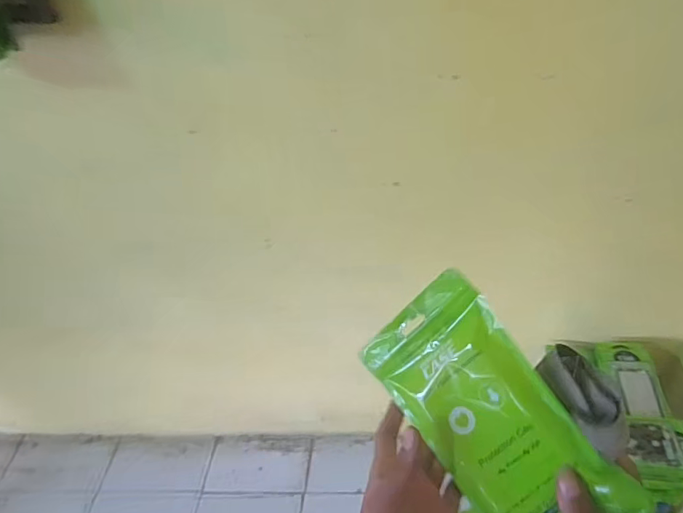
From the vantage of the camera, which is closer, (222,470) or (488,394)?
(488,394)

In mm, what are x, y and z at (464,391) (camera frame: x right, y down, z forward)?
(92, 100, 360)

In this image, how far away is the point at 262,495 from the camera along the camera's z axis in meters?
1.507

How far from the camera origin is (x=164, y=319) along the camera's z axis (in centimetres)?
167.5

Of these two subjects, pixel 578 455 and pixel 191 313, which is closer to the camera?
pixel 578 455

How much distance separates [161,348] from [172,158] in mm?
622

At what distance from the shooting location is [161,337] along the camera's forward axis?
1685mm

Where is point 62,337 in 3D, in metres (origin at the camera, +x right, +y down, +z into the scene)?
(-0.859, 0.251, 1.701)

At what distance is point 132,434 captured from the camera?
1.709 metres

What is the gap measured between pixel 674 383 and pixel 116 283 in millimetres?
1645

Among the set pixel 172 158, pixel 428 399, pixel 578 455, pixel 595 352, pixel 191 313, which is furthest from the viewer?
pixel 191 313

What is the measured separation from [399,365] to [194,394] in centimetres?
143.9

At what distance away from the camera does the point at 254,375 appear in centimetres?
164.6

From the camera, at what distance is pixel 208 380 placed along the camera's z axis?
168.3 centimetres

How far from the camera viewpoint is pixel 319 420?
1.594 metres

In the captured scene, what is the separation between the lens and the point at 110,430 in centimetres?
171.8

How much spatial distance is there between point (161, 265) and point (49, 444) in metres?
0.650

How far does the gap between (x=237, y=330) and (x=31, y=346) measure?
62.8cm

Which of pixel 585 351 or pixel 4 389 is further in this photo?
pixel 4 389

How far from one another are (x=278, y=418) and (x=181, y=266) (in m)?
0.567

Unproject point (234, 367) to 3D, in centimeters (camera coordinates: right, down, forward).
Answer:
(-33.1, 35.1, 166.0)

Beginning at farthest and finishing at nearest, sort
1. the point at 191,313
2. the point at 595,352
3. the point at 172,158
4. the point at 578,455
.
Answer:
the point at 191,313, the point at 172,158, the point at 595,352, the point at 578,455

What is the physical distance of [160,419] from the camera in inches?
67.11
